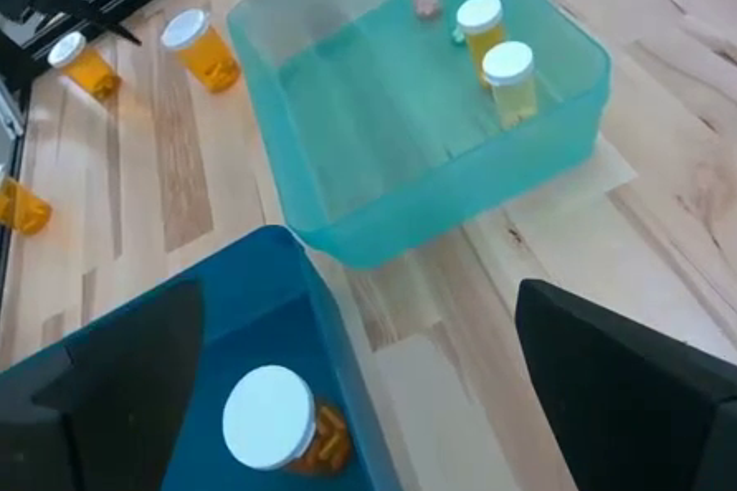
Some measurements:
**Question:** Before approaching the small bottle seen at (508, 65), how far must I move horizontally and vertically to be lined up? A rough figure will do.
**Answer:** 10 centimeters to the right and 3 centimeters up, roughly.

**Question:** Would moving the gripper 20 centimeters in its pointing direction leave it still before the white cap seen at (270, 409)?
**Answer:** no

**Question:** Shift the hand to face the white cap seen at (270, 409): how much over and up or down? A rough figure will do.
**Answer:** It needs 3 centimeters to the left and 12 centimeters down.

